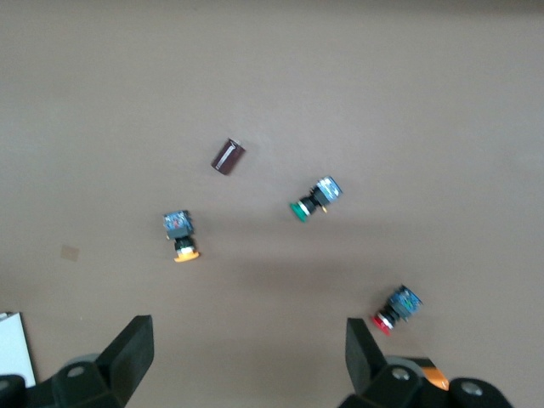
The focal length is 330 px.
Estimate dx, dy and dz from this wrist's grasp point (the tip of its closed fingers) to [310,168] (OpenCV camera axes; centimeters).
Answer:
(6.9, -11.8, 36.0)

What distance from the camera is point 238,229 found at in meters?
0.539

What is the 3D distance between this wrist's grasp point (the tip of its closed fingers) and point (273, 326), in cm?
41.7

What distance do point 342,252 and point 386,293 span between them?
101 mm

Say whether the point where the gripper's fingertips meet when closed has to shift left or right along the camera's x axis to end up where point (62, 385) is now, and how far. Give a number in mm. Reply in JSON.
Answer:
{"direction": "left", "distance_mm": 54}

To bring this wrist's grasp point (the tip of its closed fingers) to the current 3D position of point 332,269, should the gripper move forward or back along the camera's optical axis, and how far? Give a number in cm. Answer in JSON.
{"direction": "forward", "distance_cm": 37.6}

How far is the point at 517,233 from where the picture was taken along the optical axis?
0.522 m

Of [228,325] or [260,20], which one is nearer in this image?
[260,20]

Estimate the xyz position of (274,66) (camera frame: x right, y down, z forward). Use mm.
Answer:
(0, -216, 510)

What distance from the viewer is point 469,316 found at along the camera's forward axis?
1.768 feet

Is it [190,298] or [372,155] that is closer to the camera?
[372,155]

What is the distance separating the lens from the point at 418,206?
0.524 meters

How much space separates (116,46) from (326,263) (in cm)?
48.4

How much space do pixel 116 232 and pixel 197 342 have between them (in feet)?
0.759

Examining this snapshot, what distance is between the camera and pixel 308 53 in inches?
19.93

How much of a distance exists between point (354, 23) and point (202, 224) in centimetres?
39.5

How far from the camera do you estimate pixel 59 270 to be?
1.832 ft

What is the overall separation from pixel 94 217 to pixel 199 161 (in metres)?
0.202

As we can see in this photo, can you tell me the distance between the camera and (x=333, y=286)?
54.2 cm

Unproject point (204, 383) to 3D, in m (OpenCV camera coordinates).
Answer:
(-0.122, 0.311, 0.569)

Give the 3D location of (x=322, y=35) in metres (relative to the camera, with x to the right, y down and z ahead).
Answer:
(0.074, -0.262, 0.503)

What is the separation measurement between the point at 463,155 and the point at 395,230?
0.516 feet

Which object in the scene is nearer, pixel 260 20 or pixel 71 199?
pixel 260 20

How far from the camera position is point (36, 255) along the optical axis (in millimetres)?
557

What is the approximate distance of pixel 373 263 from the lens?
536 millimetres
